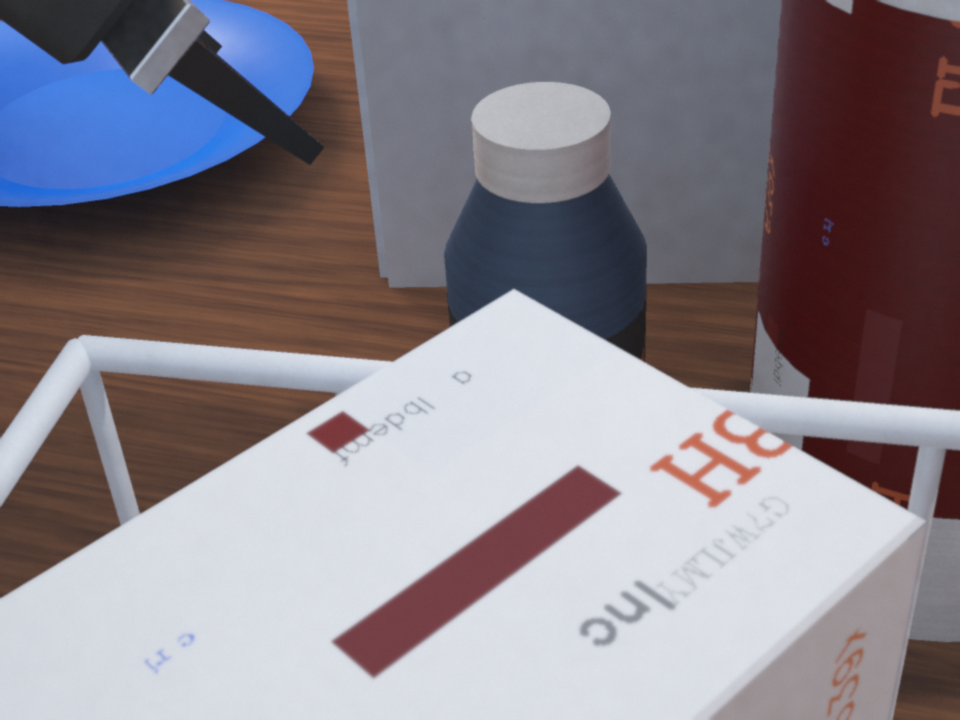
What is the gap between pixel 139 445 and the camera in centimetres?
40.6

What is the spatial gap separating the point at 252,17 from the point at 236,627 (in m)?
0.471

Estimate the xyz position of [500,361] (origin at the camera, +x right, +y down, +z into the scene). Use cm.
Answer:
(0.3, 0.0, 18.2)

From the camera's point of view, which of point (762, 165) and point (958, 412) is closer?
point (958, 412)

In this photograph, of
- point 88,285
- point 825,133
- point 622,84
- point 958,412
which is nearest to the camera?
point 958,412

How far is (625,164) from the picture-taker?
1.404ft

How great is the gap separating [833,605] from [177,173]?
382 mm

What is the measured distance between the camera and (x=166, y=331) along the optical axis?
449 millimetres

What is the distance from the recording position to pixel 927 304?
28.0cm

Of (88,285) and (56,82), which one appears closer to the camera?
(88,285)

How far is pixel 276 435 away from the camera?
173 mm

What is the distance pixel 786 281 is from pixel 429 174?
155mm

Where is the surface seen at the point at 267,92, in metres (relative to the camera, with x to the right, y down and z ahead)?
(-0.081, -0.102, 0.544)

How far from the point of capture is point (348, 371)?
23.0 centimetres

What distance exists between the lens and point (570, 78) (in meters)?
0.411

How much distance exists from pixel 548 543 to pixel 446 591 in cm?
1.3

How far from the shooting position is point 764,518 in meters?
0.157

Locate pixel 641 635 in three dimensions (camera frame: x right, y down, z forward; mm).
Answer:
(16, 28, 145)

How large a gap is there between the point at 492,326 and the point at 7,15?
159mm

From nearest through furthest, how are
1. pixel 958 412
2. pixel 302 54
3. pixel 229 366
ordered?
1. pixel 958 412
2. pixel 229 366
3. pixel 302 54

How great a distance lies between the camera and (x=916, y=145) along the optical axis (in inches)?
10.30

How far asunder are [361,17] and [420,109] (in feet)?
0.108

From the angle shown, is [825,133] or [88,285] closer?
[825,133]
